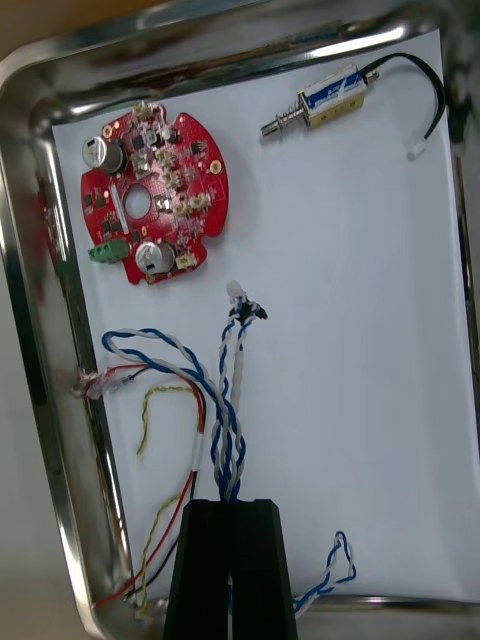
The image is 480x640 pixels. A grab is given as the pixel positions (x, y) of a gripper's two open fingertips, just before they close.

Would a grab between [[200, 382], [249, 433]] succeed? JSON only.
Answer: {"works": true}

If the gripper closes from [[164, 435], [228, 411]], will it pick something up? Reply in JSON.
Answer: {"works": false, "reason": "finger_hits_object"}

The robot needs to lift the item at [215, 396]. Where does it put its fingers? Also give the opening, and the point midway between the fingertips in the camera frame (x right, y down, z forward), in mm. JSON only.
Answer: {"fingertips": [[192, 415], [253, 392]], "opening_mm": 37, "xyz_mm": [-5, 46, 217]}

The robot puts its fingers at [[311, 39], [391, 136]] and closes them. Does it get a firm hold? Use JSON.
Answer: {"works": false, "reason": "blocked"}

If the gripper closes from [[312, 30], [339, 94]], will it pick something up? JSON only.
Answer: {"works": false, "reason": "finger_hits_object"}

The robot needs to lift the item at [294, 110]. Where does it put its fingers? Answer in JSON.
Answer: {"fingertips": [[299, 73], [330, 142]]}

